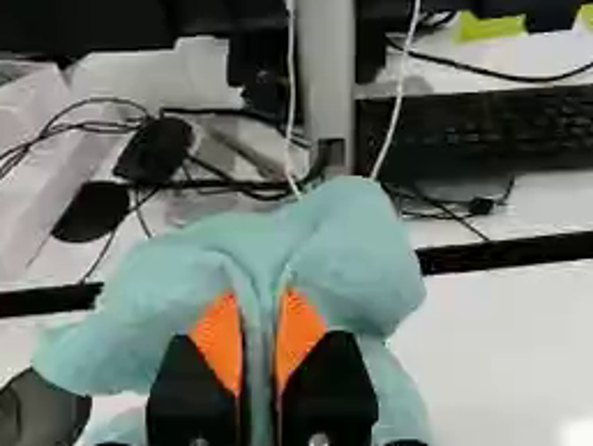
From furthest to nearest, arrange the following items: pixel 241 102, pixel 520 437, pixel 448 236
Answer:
pixel 241 102
pixel 448 236
pixel 520 437

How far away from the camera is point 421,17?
0.71 metres

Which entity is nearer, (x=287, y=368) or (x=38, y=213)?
(x=287, y=368)

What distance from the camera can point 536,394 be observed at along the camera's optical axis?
0.40 meters

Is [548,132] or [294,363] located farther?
[548,132]

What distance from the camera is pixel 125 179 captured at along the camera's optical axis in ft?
1.82

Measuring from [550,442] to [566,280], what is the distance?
14.1 centimetres

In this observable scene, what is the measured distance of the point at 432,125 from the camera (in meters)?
0.57

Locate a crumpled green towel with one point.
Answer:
(351, 262)

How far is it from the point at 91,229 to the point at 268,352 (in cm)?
42.4

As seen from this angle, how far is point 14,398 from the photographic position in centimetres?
42.2

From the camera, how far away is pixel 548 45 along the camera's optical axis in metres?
0.69

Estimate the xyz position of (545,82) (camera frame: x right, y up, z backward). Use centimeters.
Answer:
(27.4, 15.6, -63.6)

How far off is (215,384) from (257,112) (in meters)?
0.51

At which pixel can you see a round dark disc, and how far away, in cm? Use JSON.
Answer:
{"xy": [33, 421], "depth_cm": 40.9}

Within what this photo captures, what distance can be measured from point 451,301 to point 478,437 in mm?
111

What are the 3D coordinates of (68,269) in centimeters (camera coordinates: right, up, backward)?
(-21.5, -4.4, -50.4)

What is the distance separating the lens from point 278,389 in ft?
0.48

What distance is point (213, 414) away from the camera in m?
0.12
